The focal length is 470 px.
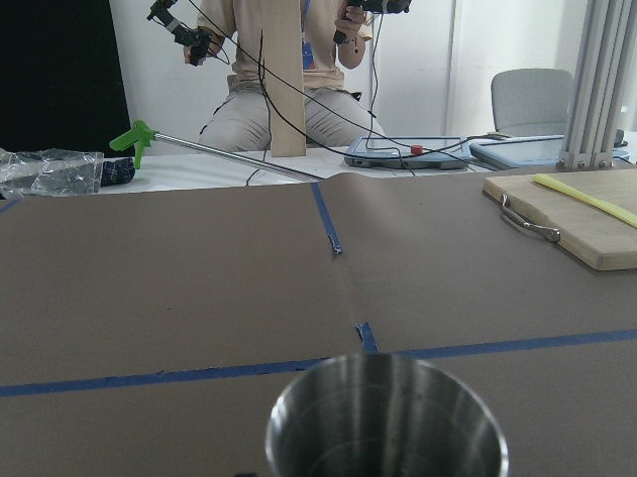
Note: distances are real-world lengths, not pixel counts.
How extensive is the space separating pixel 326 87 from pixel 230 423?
1497mm

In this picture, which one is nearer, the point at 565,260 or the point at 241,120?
the point at 565,260

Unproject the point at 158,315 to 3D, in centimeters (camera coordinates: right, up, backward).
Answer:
(-12.1, -5.8, -35.6)

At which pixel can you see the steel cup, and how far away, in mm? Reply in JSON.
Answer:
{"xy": [385, 419], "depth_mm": 170}

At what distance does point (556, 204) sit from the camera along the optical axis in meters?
0.51

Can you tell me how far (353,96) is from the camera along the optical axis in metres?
1.60

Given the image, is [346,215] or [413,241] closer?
[413,241]

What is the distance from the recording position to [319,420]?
0.16 metres

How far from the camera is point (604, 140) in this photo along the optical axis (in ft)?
2.17

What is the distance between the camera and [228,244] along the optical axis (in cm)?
47.4

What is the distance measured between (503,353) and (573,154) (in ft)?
1.56

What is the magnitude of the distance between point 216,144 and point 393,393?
1.30m

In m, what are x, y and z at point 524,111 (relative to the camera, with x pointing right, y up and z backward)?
(0.959, 0.593, -2.192)

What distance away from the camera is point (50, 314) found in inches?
14.26

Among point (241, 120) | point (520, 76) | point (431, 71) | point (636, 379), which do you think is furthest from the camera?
point (431, 71)

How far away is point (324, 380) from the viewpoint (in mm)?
161

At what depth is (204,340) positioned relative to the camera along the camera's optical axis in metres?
0.32

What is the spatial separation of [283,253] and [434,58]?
235.4 centimetres
